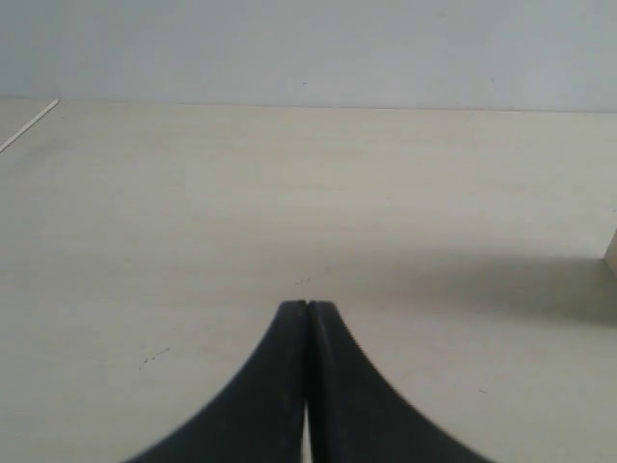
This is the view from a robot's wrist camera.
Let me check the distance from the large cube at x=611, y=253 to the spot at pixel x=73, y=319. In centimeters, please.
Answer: 42.7
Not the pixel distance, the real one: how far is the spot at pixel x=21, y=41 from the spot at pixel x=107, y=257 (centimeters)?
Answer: 40.7
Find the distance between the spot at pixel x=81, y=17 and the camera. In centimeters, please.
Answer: 61.4
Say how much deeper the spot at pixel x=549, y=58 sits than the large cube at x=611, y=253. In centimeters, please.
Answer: 22.6
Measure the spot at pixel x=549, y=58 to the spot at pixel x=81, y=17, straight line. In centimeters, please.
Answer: 60.5
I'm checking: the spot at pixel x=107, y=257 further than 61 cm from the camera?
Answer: Nope
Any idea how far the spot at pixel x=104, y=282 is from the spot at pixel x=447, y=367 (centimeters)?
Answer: 26.6
